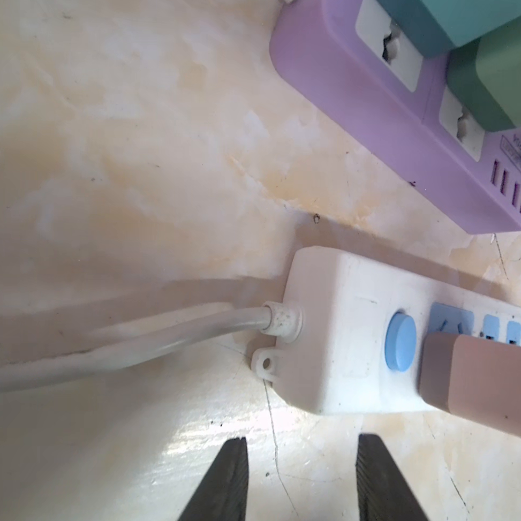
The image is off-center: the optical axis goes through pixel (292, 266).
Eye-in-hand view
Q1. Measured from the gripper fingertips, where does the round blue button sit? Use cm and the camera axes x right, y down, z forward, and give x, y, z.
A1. [3.7, -2.0, 3.5]

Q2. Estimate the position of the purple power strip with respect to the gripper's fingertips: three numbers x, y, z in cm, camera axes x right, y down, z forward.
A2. [8.7, -7.7, 7.4]

